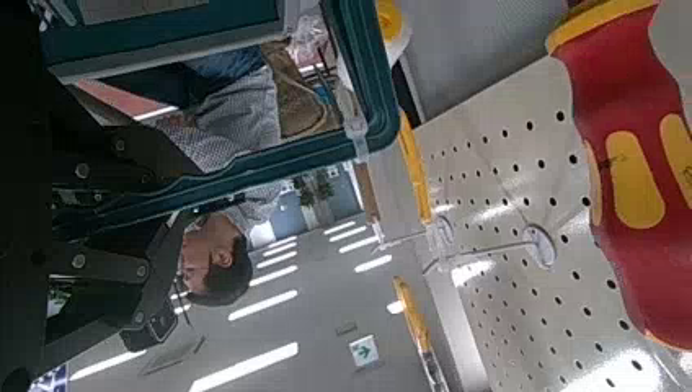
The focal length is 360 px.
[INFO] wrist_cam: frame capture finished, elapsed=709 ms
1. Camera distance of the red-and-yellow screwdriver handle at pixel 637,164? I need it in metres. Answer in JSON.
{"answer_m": 0.090}
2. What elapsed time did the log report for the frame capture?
The log reported an elapsed time of 709 ms.
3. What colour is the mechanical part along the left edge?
Mostly black
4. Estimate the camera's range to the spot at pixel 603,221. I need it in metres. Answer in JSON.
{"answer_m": 0.100}
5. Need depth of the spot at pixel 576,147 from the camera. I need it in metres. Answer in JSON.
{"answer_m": 0.222}
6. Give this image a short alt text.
Tilted view of hanging items on a white pegboard, with a person and ceiling lights behind.
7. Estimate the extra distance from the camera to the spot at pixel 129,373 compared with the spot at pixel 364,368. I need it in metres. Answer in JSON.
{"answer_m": 0.537}
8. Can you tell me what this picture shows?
It is a tilted indoor view of a white pegboard with hooks and hanging items, a red and yellow handle-like object, a teal frame and a dark-haired person under a ceiling with bright lights.
